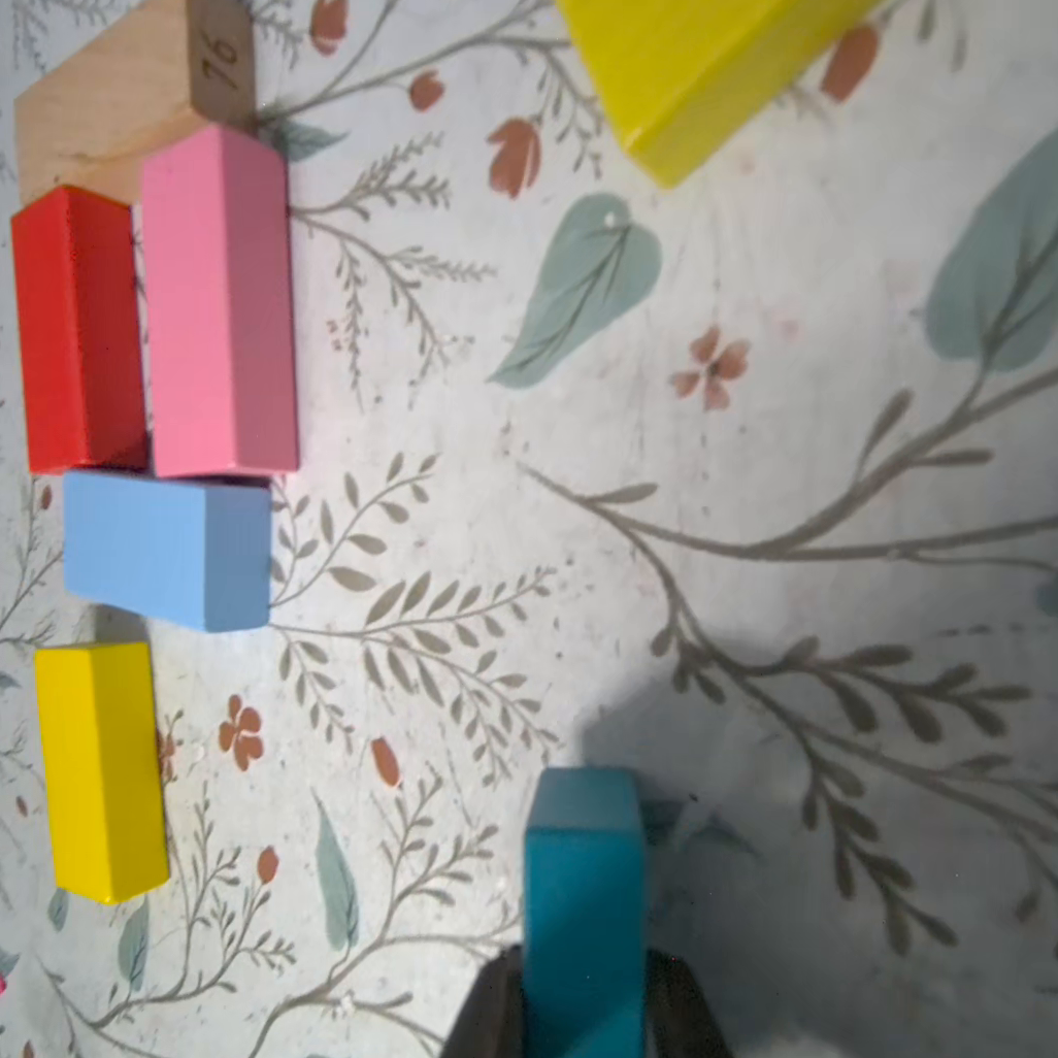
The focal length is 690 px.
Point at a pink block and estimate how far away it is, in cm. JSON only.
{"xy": [213, 182], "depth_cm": 13.1}
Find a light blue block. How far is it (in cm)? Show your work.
Pixel: (165, 542)
Edges: (159, 618), (173, 479)
Span in the image = √((173 - 159)² + (618 - 479)²) = 140 px
Physical span ≈ 2.8 cm
Depth = focal length · physical span / span in the image = 690 · 2.8 / 140 = 13.8 cm
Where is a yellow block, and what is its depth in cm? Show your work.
Pixel: (97, 684)
Edges: (46, 779), (158, 769)
Span in the image = √((158 - 46)² + (779 - 769)²) = 112 px
Physical span ≈ 3.0 cm
Depth = focal length · physical span / span in the image = 690 · 3.0 / 112 = 18.5 cm
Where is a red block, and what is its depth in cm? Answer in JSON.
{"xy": [69, 233], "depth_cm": 16.2}
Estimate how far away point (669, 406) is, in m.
0.103
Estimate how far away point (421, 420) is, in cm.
12.8
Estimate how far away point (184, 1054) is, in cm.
18.6
